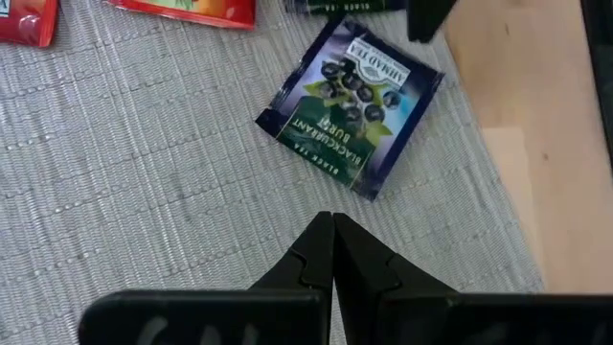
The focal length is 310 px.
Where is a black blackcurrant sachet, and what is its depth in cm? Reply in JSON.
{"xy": [350, 106], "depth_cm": 14.9}
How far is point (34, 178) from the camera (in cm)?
13.0
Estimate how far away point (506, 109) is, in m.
0.162
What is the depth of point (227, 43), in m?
0.147
